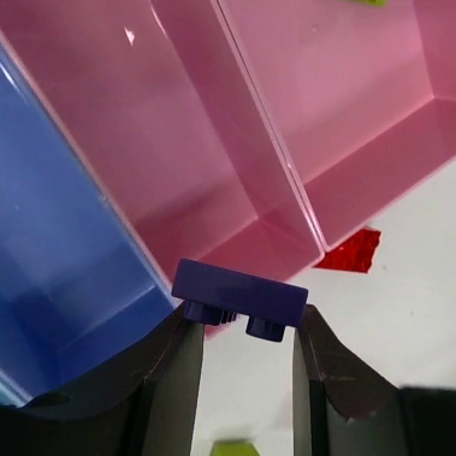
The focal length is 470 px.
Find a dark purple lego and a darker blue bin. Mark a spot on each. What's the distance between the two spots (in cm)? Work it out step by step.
Dark purple lego: pixel (240, 296), depth ≈ 11.3 cm
Darker blue bin: pixel (7, 231), depth ≈ 23.2 cm
Difference in the image plane ≈ 12.2 cm
Depth difference = 23.2 − 11.3 = 11.9 cm
Straight-line distance = √(difference in the image plane² + depth difference²) = √(12.2² + 11.9²) = 17.0 cm
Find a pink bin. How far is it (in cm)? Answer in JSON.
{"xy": [152, 124], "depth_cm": 24.5}
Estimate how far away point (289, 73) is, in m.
0.269
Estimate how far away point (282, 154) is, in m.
0.208
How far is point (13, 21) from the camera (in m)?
0.201
